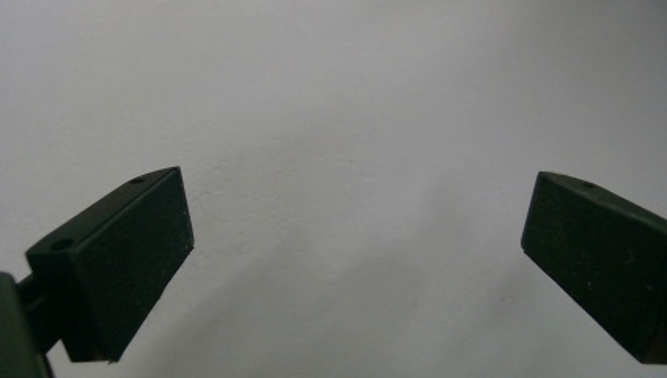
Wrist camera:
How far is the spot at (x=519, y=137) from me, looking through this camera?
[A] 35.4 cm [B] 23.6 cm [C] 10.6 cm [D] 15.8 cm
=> [D]
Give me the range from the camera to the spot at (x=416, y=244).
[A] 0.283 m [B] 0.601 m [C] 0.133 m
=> [C]
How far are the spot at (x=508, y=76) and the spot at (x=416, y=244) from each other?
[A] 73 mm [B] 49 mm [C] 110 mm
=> [C]
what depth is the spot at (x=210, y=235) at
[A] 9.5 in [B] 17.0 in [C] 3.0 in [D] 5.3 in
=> [D]
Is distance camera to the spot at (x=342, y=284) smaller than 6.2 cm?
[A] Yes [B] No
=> [B]
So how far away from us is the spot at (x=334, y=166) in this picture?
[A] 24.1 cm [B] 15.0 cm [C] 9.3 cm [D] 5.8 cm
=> [B]
